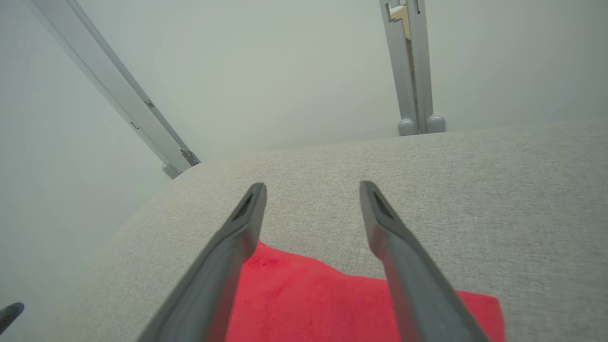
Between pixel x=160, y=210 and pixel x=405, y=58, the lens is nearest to pixel x=160, y=210.
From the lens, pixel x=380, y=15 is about 48cm away.
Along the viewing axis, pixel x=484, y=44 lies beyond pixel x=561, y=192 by 26cm.
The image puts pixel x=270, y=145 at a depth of 87cm.
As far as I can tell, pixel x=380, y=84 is 57cm from the camera.
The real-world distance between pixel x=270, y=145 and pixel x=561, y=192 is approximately 78cm.
